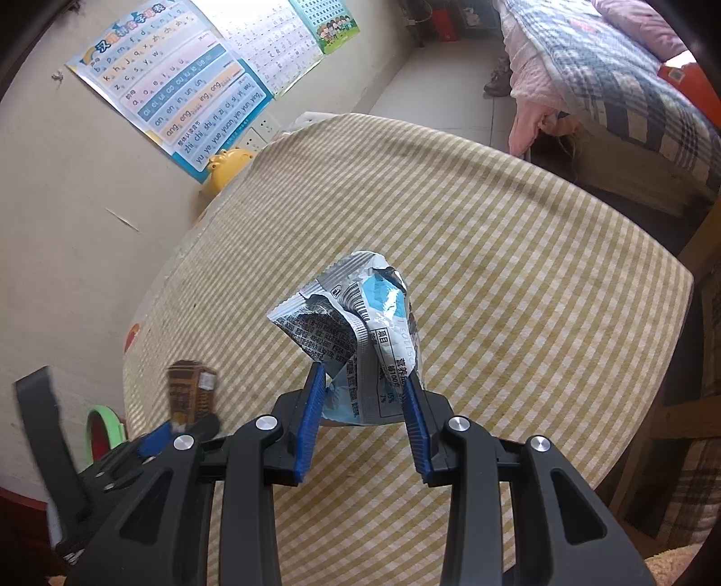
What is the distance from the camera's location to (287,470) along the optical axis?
0.202 feet

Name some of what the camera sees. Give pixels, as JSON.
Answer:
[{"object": "green bin", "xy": [106, 426]}]

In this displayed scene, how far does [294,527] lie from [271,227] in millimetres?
273

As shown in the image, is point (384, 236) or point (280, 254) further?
point (280, 254)

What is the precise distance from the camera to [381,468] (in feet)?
0.470

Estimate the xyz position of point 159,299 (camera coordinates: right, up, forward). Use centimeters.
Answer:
(-30.4, 0.6, 33.9)

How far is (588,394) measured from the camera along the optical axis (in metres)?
0.108

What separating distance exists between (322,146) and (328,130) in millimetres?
34

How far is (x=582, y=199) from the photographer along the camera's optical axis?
14.6cm

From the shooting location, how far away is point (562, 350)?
0.124m

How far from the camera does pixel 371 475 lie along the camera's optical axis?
0.143m

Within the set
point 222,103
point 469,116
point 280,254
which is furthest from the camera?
point 469,116

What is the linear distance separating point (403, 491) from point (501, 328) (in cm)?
11.0

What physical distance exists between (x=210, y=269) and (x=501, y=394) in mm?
318

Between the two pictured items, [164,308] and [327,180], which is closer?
[327,180]

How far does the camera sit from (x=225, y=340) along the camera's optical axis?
0.237 meters

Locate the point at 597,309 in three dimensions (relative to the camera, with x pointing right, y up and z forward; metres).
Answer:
(0.141, -0.003, 0.121)

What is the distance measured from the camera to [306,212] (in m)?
0.254
